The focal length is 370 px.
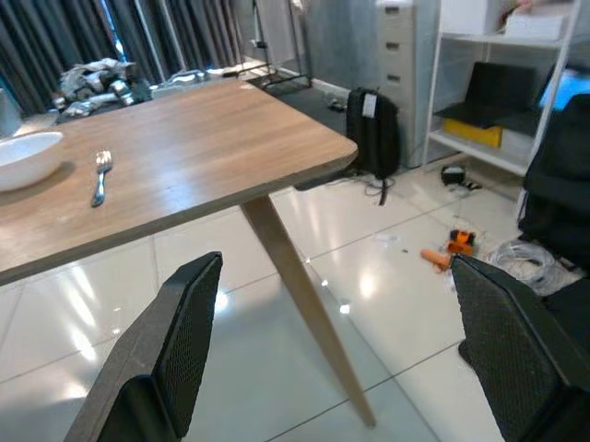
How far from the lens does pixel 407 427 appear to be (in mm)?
857

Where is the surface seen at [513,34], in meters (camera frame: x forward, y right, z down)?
(1.234, 0.724, -0.603)

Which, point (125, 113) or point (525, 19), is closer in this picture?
point (125, 113)

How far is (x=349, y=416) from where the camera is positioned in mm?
899

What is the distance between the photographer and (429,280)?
1214 mm

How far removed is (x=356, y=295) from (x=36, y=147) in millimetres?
948

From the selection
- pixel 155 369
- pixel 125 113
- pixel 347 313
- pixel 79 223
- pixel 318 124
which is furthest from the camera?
pixel 347 313

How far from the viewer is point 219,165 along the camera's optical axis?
52.1 cm

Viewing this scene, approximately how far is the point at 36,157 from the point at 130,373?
2.023ft

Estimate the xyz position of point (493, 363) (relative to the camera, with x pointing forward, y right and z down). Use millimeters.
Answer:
(87, 46, 35)

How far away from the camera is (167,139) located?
2.179 ft

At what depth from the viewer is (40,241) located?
420 mm

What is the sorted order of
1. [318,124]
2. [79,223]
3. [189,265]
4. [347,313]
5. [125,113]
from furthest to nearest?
[347,313] > [125,113] > [318,124] > [79,223] > [189,265]

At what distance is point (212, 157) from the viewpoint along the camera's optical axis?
1.810 ft

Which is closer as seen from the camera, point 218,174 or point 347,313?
point 218,174

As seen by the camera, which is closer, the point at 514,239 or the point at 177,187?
the point at 177,187

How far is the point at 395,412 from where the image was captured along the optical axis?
891 mm

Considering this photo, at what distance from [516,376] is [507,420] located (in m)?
0.014

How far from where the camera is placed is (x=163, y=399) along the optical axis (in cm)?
7.0

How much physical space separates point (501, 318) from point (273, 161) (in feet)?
1.422

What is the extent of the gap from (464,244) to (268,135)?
3.071 ft

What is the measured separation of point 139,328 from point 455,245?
1.318m

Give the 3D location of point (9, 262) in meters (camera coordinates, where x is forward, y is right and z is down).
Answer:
(0.396, -0.305, 0.050)
